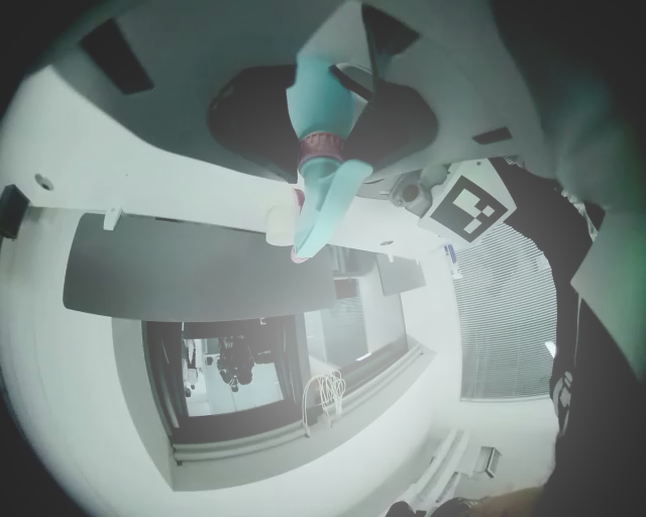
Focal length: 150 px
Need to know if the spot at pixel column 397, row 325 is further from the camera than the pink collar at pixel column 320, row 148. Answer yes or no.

yes

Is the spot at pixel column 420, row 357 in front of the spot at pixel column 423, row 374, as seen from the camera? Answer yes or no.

no

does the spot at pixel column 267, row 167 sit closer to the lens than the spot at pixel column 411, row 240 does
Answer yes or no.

yes

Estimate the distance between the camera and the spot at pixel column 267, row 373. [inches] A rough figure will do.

32 inches

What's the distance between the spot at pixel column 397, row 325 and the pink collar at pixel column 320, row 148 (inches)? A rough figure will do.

78 inches

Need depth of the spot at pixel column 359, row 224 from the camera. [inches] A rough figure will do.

20 inches

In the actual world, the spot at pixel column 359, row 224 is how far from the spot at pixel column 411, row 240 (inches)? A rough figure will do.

16 inches

